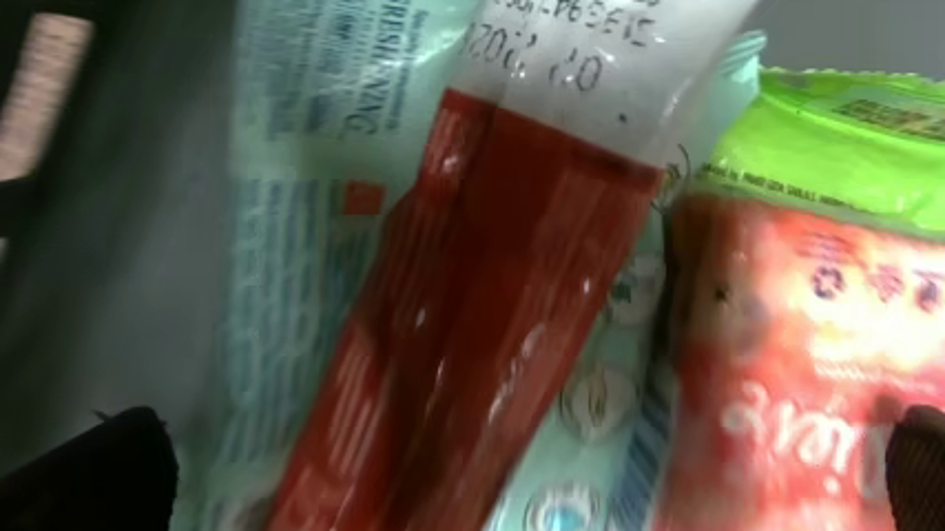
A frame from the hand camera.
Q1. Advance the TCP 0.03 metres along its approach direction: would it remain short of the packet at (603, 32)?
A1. no

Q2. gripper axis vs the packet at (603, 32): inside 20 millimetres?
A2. no

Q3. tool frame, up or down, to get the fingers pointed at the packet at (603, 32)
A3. up

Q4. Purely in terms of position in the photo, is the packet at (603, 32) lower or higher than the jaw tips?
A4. higher

